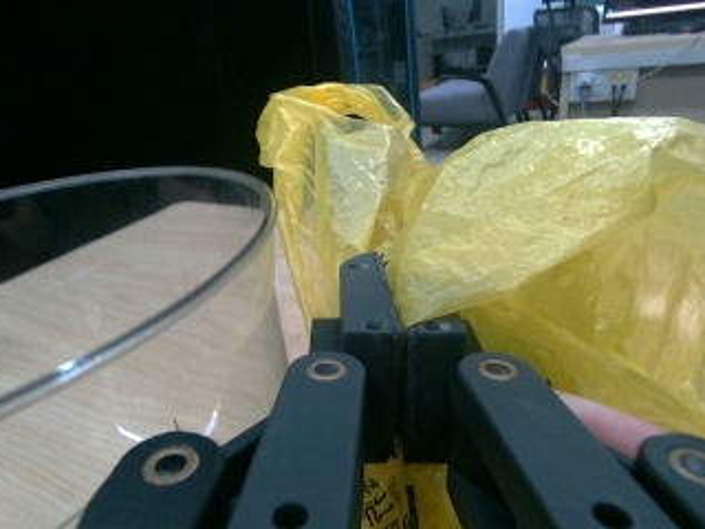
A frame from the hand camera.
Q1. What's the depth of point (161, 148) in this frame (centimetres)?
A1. It's 138.8 cm away.

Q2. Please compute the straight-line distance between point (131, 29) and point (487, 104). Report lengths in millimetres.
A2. That's roughly 2410 mm.

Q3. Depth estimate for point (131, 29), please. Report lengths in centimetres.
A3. About 127.6 cm.

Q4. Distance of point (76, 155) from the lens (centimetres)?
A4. Somewhere near 117.5 cm.

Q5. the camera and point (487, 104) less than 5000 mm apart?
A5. yes

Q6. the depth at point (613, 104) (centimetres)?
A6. It's roughly 137.0 cm from the lens.

